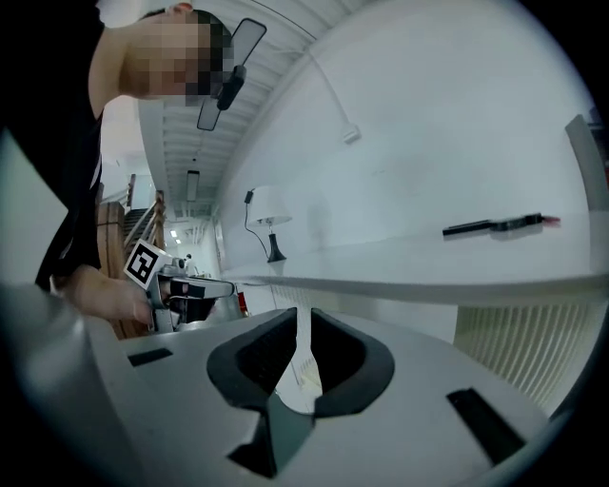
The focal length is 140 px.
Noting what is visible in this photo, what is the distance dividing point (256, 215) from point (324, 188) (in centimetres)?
44.1

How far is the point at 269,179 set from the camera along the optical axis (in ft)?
4.153

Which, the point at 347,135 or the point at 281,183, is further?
the point at 281,183

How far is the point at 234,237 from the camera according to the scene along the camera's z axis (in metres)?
2.224

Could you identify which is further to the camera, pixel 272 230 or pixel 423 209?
pixel 272 230

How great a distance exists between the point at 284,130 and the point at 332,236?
39.29 inches

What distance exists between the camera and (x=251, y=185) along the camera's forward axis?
1575 millimetres

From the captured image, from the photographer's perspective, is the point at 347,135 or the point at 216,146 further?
the point at 216,146

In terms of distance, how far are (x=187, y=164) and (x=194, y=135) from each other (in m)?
0.748

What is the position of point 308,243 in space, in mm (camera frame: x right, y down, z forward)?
(26, 21, 975)

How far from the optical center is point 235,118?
1.447 m

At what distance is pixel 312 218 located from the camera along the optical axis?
92.8 cm

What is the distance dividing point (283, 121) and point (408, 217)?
4.165 feet

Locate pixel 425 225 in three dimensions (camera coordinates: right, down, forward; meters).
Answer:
(0.485, -0.057, 0.477)

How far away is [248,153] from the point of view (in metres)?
1.601

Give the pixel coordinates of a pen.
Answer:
(496, 225)

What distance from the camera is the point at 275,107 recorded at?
1128 millimetres

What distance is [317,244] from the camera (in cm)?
92.0
